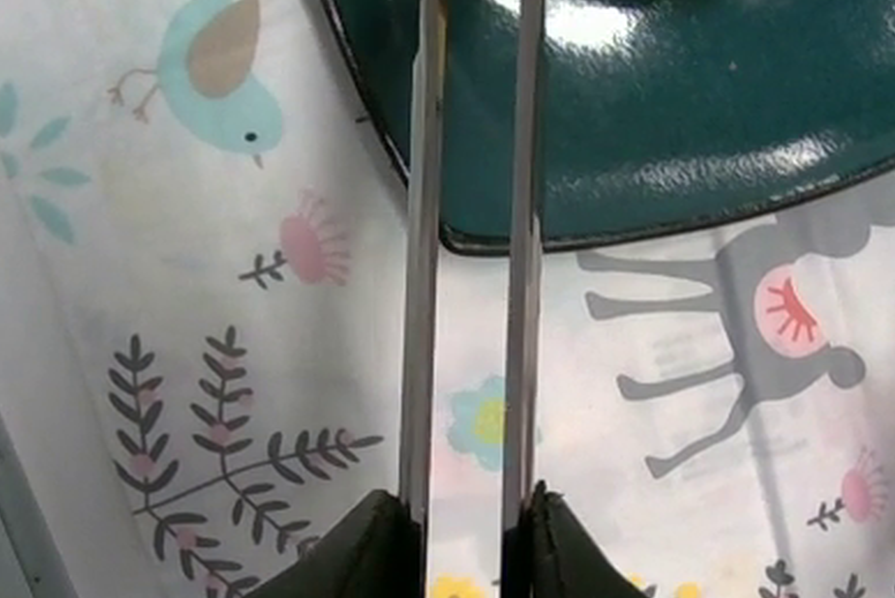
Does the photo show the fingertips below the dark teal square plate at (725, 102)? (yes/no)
Yes.

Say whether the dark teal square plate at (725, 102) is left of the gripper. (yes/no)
no

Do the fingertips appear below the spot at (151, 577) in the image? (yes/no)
No.

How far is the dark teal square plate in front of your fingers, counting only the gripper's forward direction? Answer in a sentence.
The approach depth from the fingertips to the dark teal square plate is about 0.123 m.

